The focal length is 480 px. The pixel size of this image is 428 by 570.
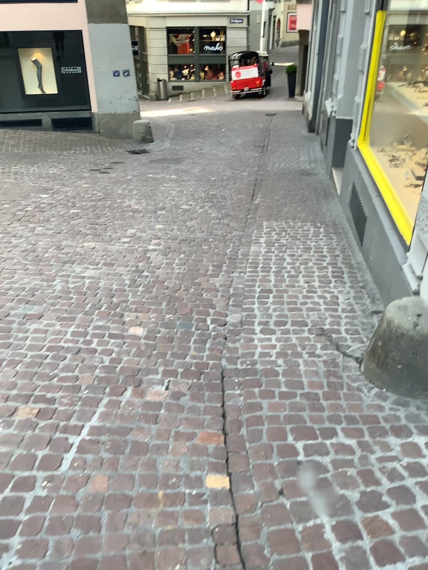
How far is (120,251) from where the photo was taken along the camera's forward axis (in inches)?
175

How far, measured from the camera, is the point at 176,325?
124 inches

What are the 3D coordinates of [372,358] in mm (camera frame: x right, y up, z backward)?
(847, -425, -2529)

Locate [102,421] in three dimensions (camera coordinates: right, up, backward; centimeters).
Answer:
(-52, -67, -224)

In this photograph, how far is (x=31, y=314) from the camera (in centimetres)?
324

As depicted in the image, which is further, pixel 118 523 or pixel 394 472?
pixel 394 472

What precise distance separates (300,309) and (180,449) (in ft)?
5.19

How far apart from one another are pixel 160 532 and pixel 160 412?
0.68 m

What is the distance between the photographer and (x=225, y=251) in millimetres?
4469

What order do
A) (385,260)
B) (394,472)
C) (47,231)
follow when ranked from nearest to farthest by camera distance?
(394,472) < (385,260) < (47,231)

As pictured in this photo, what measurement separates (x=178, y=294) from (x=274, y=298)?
0.72 metres

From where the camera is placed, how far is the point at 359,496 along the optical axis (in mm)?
1815

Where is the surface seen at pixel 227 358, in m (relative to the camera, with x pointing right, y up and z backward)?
(0.08, -0.47, -2.80)

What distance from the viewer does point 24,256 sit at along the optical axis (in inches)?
168

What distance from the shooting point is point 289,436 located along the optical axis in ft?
7.06

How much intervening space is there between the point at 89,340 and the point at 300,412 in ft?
4.49

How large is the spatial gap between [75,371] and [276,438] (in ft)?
3.80

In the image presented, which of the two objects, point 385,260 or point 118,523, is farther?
point 385,260

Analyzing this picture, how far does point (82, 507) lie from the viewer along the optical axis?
1776 millimetres

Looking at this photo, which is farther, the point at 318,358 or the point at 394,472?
the point at 318,358

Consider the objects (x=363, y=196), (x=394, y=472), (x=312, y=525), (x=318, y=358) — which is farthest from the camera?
(x=363, y=196)

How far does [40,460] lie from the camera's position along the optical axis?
6.50 feet

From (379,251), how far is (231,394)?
5.76 feet
